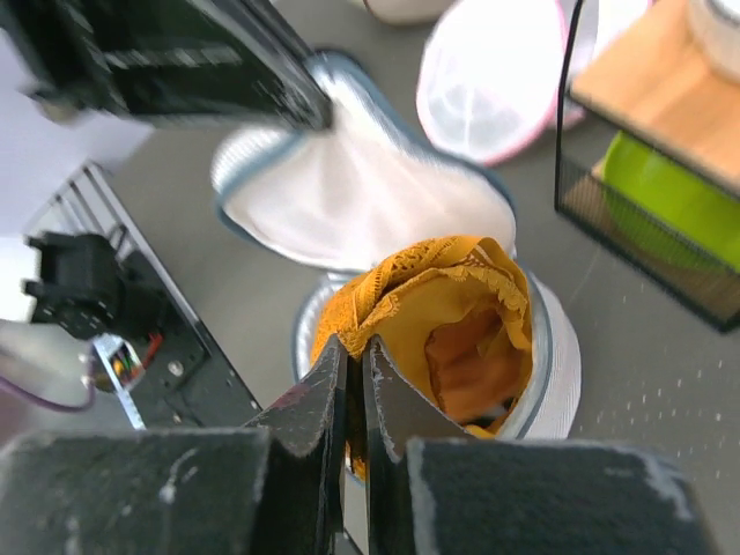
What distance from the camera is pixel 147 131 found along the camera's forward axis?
2.214ft

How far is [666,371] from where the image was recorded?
336 millimetres

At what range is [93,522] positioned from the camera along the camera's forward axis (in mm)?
30

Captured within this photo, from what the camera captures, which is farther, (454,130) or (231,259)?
(231,259)

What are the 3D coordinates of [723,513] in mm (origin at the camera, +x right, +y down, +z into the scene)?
(236, 156, 300)

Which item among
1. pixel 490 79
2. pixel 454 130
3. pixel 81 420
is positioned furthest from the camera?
pixel 81 420

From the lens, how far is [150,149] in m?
0.637

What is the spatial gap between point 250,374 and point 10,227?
493 mm

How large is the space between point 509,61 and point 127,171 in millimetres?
529

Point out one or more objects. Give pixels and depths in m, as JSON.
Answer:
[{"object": "bra", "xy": [439, 312], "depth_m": 0.170}]

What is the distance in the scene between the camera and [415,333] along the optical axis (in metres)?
0.171

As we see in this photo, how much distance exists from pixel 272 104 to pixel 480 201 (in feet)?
0.291

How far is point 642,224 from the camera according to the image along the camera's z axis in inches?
11.94

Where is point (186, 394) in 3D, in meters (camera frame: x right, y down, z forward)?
(-0.195, 0.121, 0.481)

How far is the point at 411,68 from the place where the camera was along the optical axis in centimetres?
51.3

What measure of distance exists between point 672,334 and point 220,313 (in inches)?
16.89

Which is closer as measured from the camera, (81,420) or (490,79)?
(490,79)

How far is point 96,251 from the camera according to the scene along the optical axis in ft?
1.407
